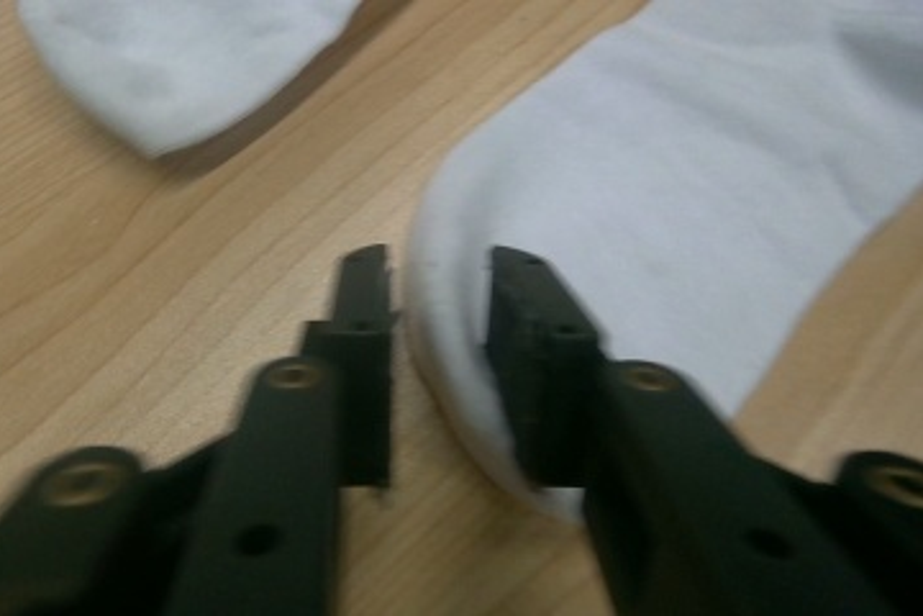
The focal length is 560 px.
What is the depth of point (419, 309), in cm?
10.2
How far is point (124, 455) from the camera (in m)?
0.06
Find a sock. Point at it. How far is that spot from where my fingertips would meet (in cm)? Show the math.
Where the fingertips would meet: pixel (452, 318), depth ≈ 11.2 cm
Sock: pixel (698, 162), depth ≈ 13.8 cm
Forward = object depth - fingertip depth = 13.8 - 11.2 = 2.6 cm
Right of the fingertips ≈ 6.4 cm
Down from the fingertips ≈ -3.8 cm
Distance = sqrt(forward^2 + right^2 + down^2) = sqrt(2.6^2 + 6.4^2 + (-3.8)^2) = 7.9 cm
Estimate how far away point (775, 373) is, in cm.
12.4
